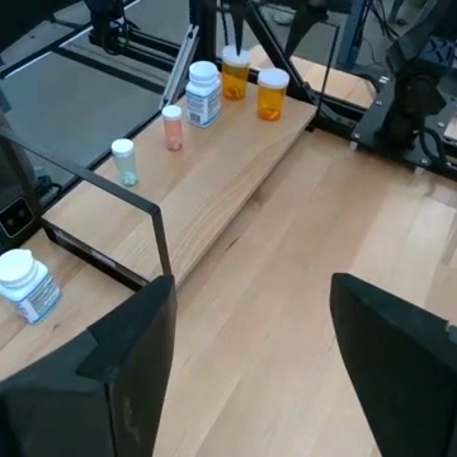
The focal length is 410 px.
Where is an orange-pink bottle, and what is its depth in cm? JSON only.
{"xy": [172, 112], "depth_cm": 54.9}
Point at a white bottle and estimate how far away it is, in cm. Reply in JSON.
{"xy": [27, 287], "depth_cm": 42.3}
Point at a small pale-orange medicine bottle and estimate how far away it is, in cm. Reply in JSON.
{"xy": [236, 61], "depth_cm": 62.0}
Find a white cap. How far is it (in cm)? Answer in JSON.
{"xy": [273, 78], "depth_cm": 59.6}
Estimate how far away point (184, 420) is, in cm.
40.1
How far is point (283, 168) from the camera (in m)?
0.635
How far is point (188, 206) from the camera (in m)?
0.521
